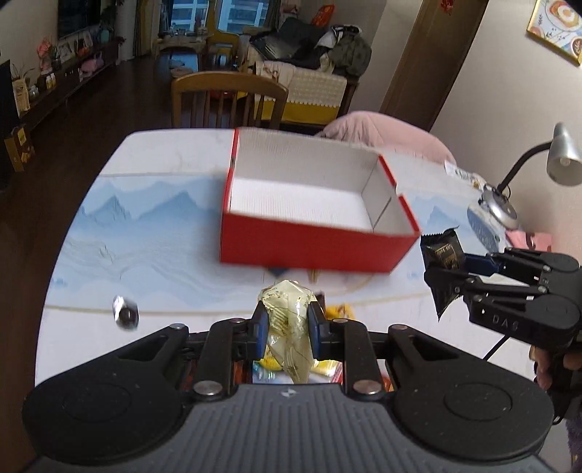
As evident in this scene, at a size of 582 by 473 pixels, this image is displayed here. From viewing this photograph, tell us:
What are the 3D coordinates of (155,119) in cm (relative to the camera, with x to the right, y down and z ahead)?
(-116.2, -108.3, 201.9)

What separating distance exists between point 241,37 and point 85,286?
4534 mm

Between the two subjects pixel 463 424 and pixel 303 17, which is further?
pixel 303 17

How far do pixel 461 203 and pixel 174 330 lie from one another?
2.702ft

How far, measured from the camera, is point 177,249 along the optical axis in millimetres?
389

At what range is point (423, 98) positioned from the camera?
2.142 metres

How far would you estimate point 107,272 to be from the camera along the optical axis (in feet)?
1.096

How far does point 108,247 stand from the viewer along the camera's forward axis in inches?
14.13

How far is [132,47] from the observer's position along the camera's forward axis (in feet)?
9.998

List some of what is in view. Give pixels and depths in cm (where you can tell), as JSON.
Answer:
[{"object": "small silver foil-wrapped sweet", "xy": [125, 312], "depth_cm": 29.6}, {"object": "wooden slat-back chair", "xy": [229, 81], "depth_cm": 89.4}, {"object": "silver gooseneck desk lamp", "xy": [561, 160]}]

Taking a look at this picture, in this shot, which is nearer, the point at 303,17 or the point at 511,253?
the point at 511,253

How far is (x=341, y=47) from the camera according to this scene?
1.717 m

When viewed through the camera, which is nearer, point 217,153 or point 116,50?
point 217,153

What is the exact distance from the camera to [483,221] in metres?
0.658

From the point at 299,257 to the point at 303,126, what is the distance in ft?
6.690

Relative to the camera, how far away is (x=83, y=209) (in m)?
0.389

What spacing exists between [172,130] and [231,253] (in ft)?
1.390

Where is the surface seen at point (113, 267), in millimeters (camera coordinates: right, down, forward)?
(-257, 37, 342)
